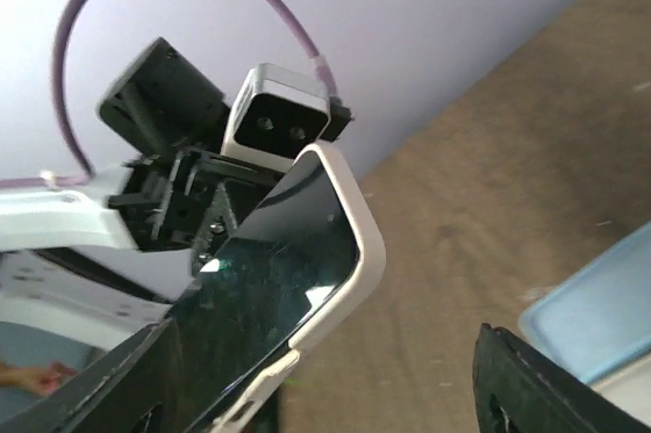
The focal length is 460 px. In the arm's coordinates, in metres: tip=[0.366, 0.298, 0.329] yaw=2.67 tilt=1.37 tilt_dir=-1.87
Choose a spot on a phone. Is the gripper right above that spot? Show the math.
Phone: pixel (303, 258)
Spot straight below the gripper: below the picture
Gap right in the picture ≈ -0.035 m
Gap up in the picture ≈ 0.063 m
Picture right, in the arm's axes = (cos(yaw), sin(yaw)) = (cos(2.67), sin(2.67)) = (-0.891, 0.454)
Picture up, in the arm's axes = (-sin(yaw), cos(yaw)) = (-0.454, -0.891)
Move = gap right · picture right + gap up · picture up = -0.035 · (-0.891, 0.454) + 0.063 · (-0.454, -0.891) = (0.003, -0.072) m
Goal = tip + move = (0.366, 0.298) + (0.003, -0.072) = (0.369, 0.226) m
Distance to move = √(0.003² + (-0.072)²) = 0.072 m
Lined up (within 0.02 m)? 0.072 ≥ 0.02, so no
